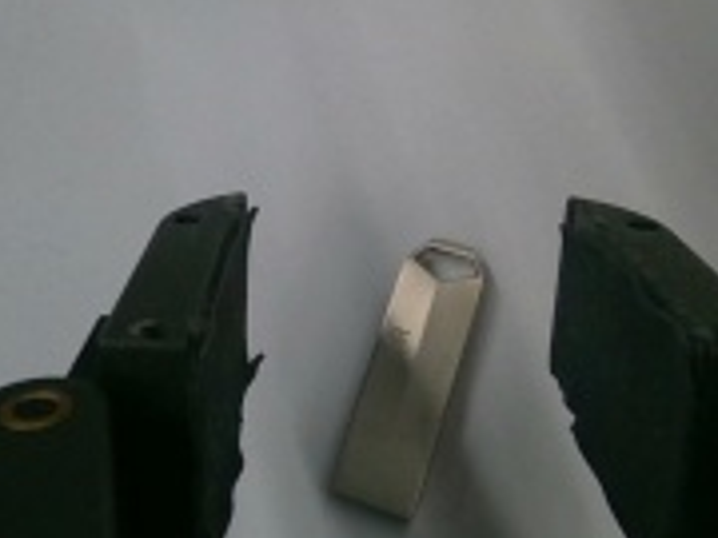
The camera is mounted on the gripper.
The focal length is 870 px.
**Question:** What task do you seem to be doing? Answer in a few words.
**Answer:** Picking up a metallic stick

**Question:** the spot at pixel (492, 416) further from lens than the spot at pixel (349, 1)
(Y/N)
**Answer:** N

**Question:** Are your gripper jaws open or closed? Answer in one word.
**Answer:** Open

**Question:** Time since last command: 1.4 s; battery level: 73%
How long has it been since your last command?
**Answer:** It has been 1.4 s since my last command.

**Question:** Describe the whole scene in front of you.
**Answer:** A silvery metal stick with a loop at one end, which looks like a USB flash drive, lies on a plain pale surface. Two dark gripper fingers with rough inner edges are on either side of it. Nothing else is on the surface in view.

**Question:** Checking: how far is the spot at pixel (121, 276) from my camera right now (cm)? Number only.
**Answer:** 13.8

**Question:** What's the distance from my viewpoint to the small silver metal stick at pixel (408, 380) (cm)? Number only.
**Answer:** 12.5

